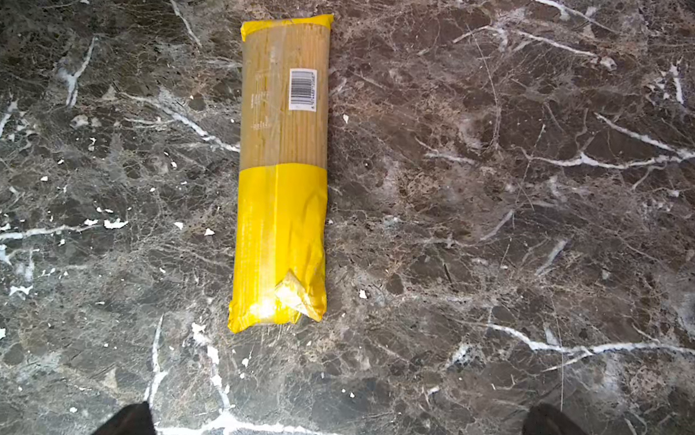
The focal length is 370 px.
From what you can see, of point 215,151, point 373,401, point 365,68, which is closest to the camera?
point 373,401

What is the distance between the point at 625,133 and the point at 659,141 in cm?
3.4

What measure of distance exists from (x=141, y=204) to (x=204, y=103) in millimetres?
107

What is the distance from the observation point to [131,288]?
0.33 metres

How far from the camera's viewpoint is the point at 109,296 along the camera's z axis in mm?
325

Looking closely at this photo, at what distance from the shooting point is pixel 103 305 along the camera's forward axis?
1.061 ft

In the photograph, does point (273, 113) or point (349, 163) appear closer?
point (273, 113)

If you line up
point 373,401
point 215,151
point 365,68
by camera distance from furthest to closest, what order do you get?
point 365,68 → point 215,151 → point 373,401

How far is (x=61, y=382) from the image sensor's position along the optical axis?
12.27 inches

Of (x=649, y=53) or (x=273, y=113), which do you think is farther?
(x=649, y=53)

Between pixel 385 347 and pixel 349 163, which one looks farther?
pixel 349 163

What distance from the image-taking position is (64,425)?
12.07 inches

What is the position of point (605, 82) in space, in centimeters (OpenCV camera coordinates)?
(26.1, -12.8, 38.6)

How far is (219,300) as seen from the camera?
32.9 centimetres

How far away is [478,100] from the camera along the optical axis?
1.233 feet

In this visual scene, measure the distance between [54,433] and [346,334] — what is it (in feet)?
0.83

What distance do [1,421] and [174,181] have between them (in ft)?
0.76

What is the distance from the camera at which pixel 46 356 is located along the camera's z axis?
314 mm

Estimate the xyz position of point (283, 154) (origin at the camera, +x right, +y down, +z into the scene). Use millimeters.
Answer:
(-56, -50, 319)

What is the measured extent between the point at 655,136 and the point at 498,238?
0.19 m

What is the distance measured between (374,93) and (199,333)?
0.866 ft

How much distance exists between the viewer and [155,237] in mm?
335

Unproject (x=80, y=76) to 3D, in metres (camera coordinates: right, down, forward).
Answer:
(-0.262, -0.129, 0.356)
